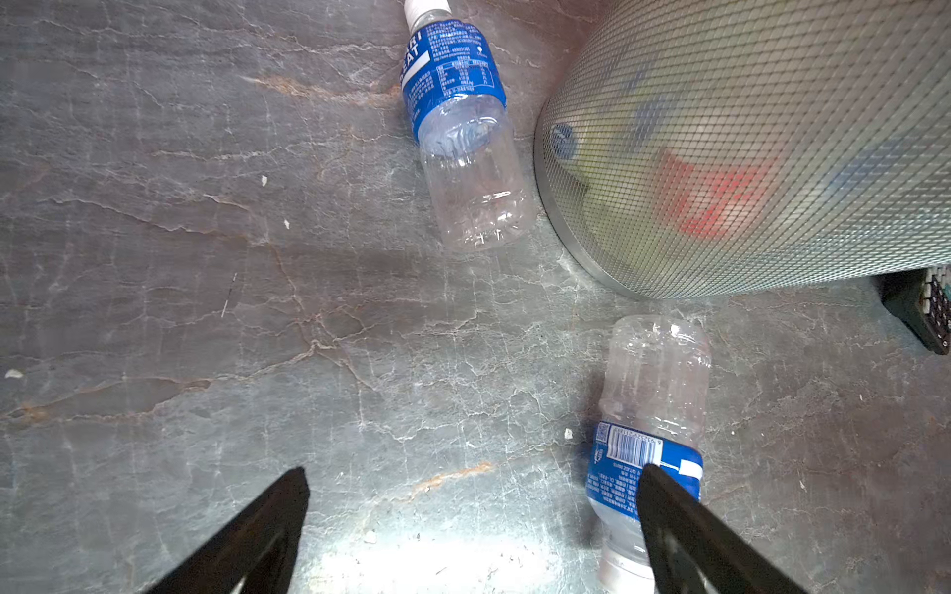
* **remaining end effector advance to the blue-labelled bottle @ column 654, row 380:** 0.10m
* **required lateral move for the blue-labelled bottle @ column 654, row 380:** right
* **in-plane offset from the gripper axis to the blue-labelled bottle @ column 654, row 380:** 0.11m to the right; 0.05m down
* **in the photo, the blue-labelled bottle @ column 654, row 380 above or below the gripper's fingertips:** above
